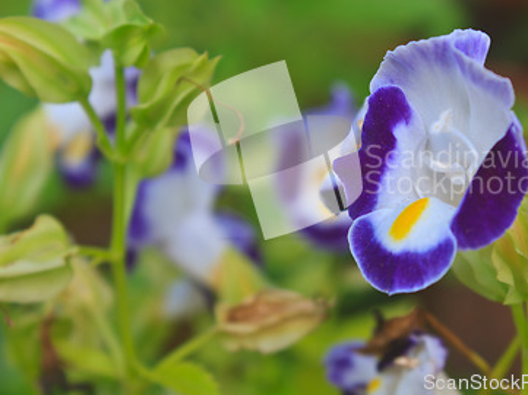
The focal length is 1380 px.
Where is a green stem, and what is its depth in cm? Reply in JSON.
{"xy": [122, 266], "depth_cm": 19.6}
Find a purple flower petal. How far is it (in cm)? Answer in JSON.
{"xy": [386, 152], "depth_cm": 16.4}
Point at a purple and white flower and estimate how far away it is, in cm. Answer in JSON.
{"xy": [435, 161], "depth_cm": 16.6}
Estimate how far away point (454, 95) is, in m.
0.163
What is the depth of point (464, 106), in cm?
16.3
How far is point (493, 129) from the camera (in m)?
0.158
